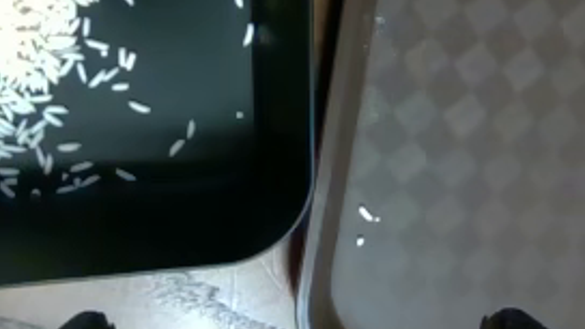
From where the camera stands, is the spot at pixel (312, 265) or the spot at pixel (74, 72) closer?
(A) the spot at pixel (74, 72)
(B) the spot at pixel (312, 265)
A
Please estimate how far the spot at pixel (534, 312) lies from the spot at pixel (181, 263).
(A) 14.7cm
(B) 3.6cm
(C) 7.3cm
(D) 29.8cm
A
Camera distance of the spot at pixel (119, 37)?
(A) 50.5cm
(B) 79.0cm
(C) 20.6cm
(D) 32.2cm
C
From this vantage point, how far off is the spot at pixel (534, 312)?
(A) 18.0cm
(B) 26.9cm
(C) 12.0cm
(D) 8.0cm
B
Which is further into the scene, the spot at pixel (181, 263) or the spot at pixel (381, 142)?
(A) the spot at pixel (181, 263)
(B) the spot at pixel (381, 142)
B
